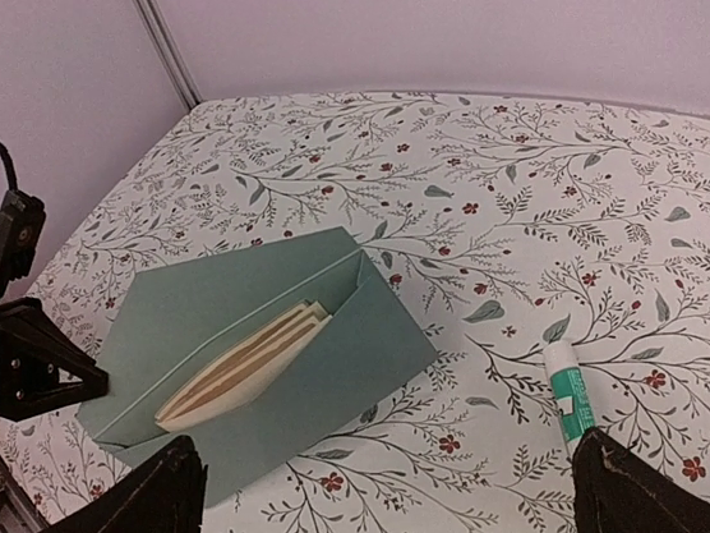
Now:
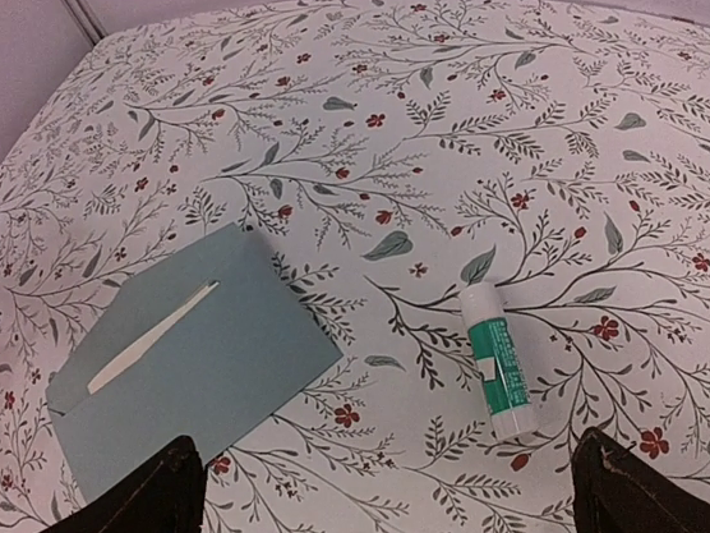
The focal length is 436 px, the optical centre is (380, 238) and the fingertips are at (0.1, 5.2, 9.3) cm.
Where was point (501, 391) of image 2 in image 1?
[576, 423]
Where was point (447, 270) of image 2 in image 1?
[532, 332]
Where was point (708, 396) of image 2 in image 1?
out of view
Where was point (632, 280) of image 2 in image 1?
[677, 342]
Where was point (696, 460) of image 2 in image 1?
out of view
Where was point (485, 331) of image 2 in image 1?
[565, 377]
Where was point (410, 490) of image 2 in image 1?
[500, 503]
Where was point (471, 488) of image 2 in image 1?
[549, 502]
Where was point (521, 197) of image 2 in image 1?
[590, 276]
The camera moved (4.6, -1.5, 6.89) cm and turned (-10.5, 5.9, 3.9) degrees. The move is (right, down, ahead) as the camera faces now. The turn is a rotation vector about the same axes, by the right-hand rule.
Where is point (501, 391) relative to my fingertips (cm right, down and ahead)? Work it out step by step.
Same point in image 1: (576, 423)
Lens distortion: too large to triangulate
Depth by eye: about 20.8 cm
Right of the camera: about 6.2 cm
Down from the camera: about 7.8 cm
From the fingertips = (right, down, depth) - fingertips = (6.2, 7.8, 20.8) - (0.1, 5.2, 9.3) = (6.1, 2.6, 11.5) cm
Would closing now pinch that exact spot? no
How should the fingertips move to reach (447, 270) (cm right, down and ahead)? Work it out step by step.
Same point in image 1: (532, 332)
Lens distortion: too large to triangulate
Depth by eye: about 27.6 cm
Right of the camera = (x - centre x) * depth / focal length = (447 - 380) * 27.6 / 436 = 4.2 cm
Down from the camera = (y - centre y) * depth / focal length = (270 - 238) * 27.6 / 436 = 2.0 cm
From the fingertips = (right, down, depth) - fingertips = (4.2, 2.0, 27.6) - (0.1, 5.2, 9.3) = (4.1, -3.2, 18.3) cm
Would closing now pinch that exact spot? no
